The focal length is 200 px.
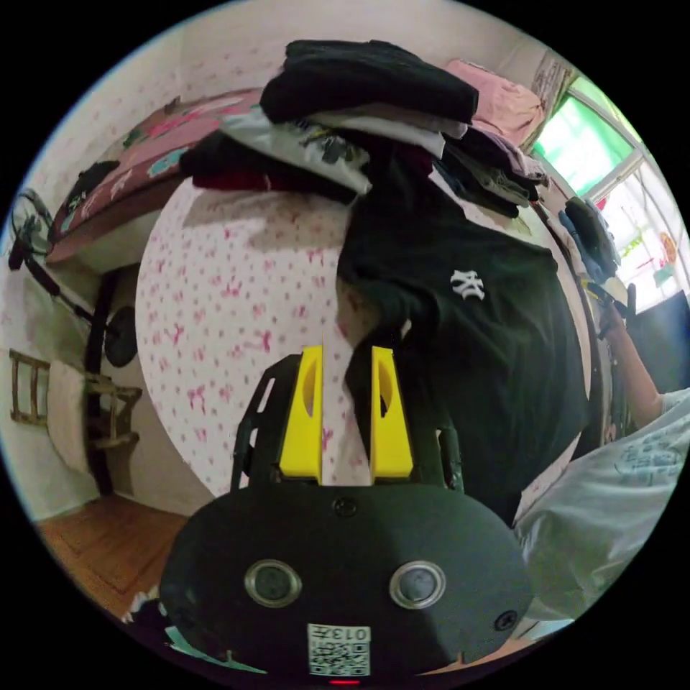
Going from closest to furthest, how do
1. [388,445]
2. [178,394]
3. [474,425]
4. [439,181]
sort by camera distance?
[388,445]
[178,394]
[474,425]
[439,181]

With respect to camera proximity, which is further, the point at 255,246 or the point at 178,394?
the point at 255,246

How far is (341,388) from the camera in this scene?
0.21 m

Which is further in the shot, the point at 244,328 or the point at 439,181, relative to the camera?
the point at 439,181

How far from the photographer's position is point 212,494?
0.16 m

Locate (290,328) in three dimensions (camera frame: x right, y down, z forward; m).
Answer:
(-0.061, -0.025, 0.215)

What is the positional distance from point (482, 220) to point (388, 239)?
0.31 m

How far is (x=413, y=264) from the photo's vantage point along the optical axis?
258 mm

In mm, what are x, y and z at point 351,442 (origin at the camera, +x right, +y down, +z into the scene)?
(4, 96, 201)

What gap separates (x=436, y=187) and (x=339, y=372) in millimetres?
345

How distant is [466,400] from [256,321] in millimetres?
272

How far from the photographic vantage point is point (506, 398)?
242 millimetres

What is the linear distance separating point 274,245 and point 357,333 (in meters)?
0.16

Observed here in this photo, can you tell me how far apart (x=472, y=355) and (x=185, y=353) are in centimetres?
35.7

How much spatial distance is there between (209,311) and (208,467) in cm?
17.6

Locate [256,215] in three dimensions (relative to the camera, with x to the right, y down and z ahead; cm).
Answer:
(-13.3, -19.9, 24.0)

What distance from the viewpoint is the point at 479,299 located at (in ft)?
0.89

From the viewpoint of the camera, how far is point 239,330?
0.20 m

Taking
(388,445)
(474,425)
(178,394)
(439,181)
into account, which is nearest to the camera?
(388,445)

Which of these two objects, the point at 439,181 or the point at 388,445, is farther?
the point at 439,181

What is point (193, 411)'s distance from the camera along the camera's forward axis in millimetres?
176

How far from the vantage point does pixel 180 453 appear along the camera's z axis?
16.2 cm

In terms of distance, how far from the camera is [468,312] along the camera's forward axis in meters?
0.26
